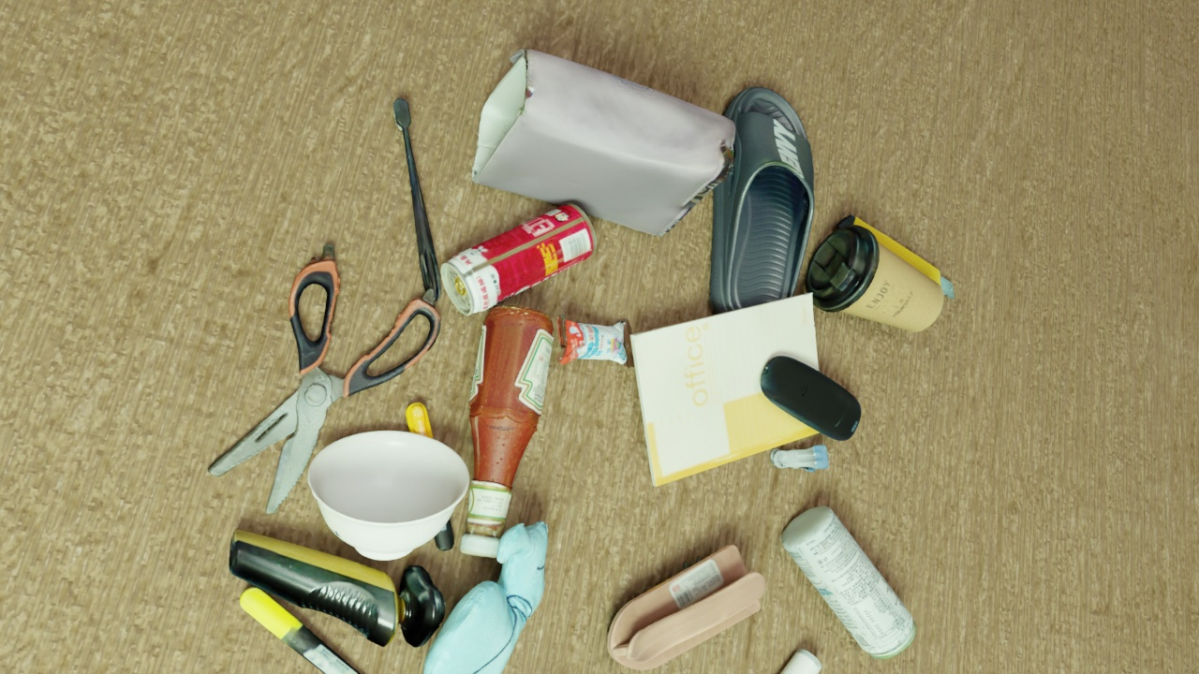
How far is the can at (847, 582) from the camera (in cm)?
82.2
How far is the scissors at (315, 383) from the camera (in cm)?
68.9
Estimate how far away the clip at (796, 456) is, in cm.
85.1
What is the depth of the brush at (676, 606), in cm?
74.1
